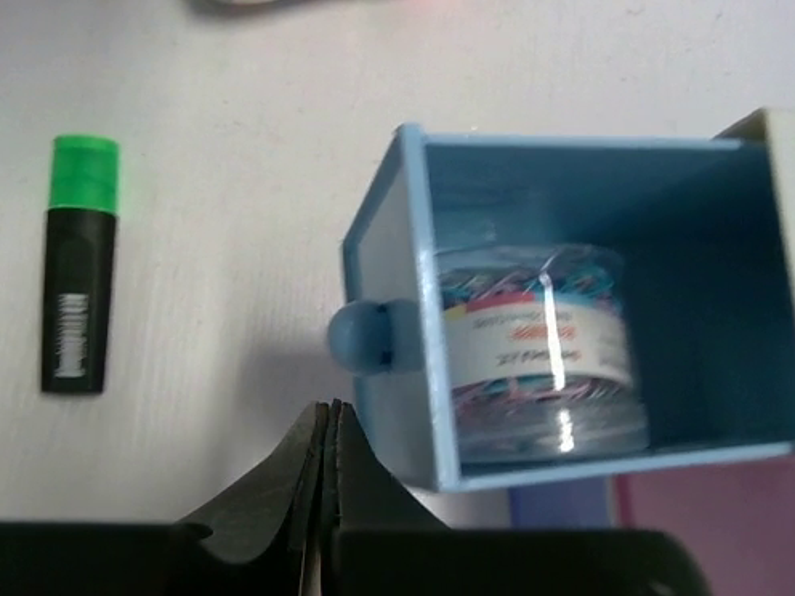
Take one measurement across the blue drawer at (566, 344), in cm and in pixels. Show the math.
Physical size ≈ 7.3 cm
Opposite edges: (544, 137), (581, 477)
Apparent size = √((581 - 544)² + (477 - 137)²) = 342 px
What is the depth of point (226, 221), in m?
0.277
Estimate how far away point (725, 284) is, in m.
0.194
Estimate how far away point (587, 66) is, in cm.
33.3
